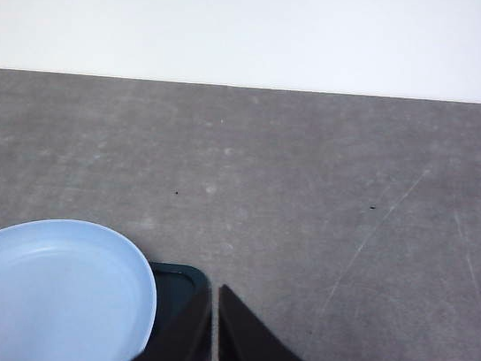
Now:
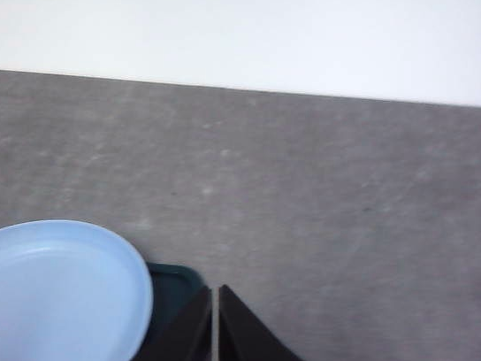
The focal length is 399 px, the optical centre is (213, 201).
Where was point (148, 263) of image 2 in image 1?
[153, 262]
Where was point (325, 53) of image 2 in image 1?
[329, 50]
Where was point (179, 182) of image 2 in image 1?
[183, 181]
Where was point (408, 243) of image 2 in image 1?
[415, 242]
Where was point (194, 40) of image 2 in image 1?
[196, 37]
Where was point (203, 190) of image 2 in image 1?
[207, 189]
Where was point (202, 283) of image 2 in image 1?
[208, 283]
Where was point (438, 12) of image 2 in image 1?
[442, 9]
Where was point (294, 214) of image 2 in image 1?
[300, 213]
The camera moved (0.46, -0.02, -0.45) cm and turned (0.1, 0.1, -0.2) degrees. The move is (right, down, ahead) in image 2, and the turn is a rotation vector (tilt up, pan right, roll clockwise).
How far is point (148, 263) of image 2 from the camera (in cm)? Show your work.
Match in image 1: (153, 262)
Lens distortion: small
Corrected for the turn = (153, 262) rotated by (-0.1, -0.1, 0.2) degrees = (152, 263)
Shift in x = 152 - 148 = 4 px, too small to triangulate
Estimated depth ≈ 38.4 cm
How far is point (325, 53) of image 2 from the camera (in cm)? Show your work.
Match in image 1: (329, 50)
Lens distortion: small
Corrected for the turn = (329, 50) rotated by (-0.1, -0.1, 0.2) degrees = (329, 51)
Shift in x = 329 - 325 = 4 px, too small to triangulate
Estimated depth ≈ 64.8 cm
